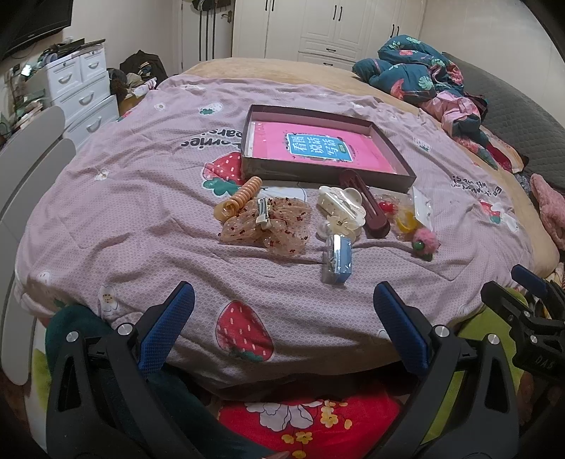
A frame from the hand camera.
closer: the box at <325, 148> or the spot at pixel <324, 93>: box at <325, 148>
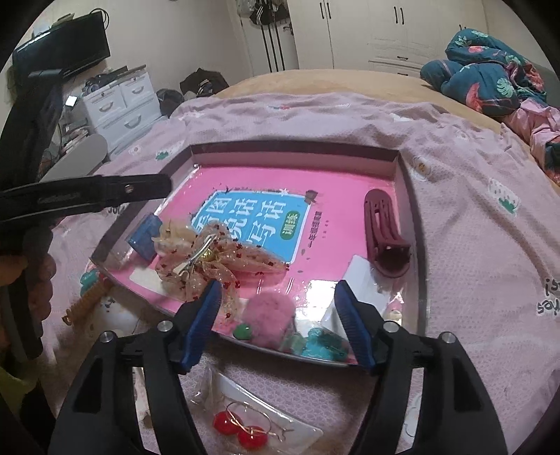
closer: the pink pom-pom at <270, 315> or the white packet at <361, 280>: pink pom-pom
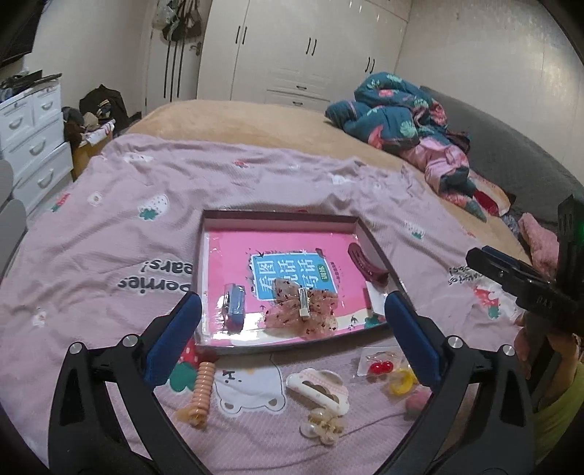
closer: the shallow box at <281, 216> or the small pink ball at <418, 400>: small pink ball
